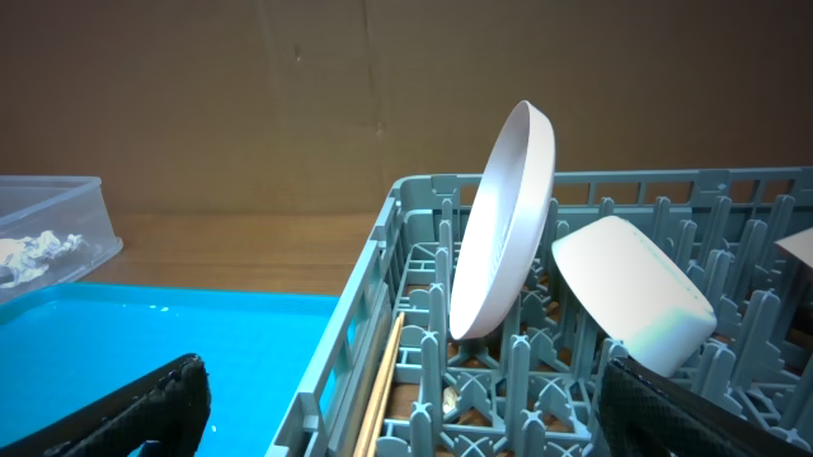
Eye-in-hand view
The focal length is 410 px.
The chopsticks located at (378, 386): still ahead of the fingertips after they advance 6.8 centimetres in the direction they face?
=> yes
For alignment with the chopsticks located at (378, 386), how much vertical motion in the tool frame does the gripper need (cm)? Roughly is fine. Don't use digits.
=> down fifteen centimetres
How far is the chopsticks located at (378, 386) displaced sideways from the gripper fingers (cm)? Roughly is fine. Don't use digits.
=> left two centimetres
